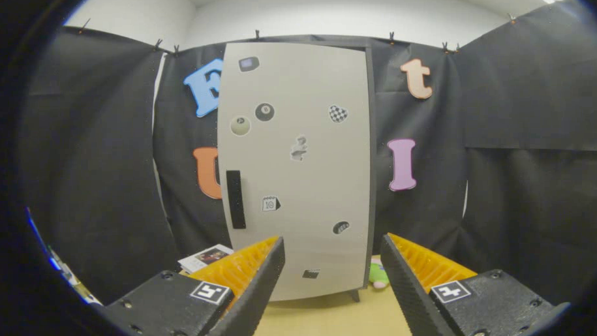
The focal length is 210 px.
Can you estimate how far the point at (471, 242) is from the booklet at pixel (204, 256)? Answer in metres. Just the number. 1.416
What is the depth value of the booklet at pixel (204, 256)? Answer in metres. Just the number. 0.772
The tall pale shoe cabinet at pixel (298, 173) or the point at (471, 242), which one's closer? tall pale shoe cabinet at pixel (298, 173)
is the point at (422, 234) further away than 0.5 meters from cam yes
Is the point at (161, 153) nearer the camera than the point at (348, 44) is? no
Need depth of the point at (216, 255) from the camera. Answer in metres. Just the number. 0.796
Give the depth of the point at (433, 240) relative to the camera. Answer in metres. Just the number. 1.027
